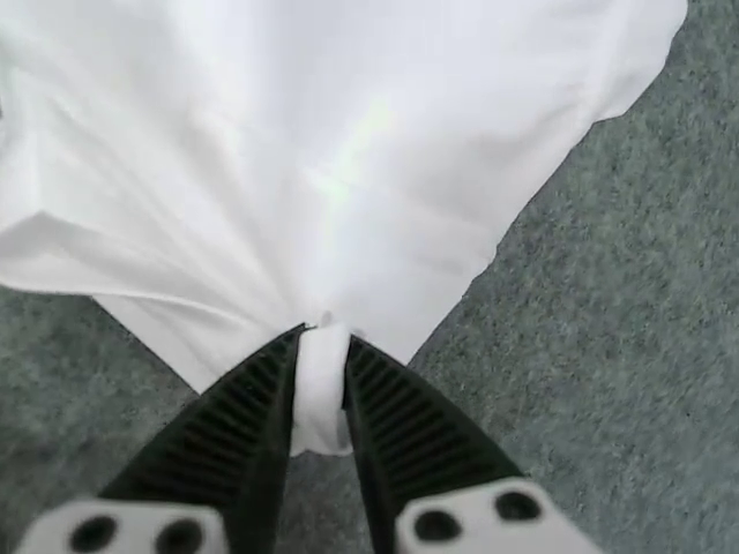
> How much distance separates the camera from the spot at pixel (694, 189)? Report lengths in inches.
I'd estimate 9.8 in.
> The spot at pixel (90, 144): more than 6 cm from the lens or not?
yes
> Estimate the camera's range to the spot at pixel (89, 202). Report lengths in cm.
Its depth is about 12.9 cm.
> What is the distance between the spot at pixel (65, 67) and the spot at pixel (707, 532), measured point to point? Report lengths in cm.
The distance is about 41.1 cm.
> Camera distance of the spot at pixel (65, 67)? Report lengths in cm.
12.6 cm or so.
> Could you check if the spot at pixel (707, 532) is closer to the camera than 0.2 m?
no
